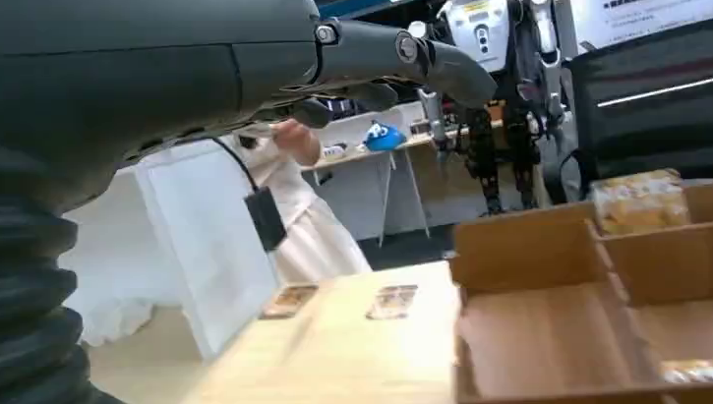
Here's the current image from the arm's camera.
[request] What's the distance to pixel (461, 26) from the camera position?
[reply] It's about 183.2cm away.
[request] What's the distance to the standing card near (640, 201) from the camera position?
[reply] It's about 28.0cm away.
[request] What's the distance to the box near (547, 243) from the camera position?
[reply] It's about 31.5cm away.
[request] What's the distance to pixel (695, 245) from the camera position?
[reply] It's about 25.7cm away.
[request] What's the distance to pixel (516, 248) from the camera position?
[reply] It's about 32.3cm away.
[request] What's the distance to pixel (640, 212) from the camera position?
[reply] It's about 28.0cm away.
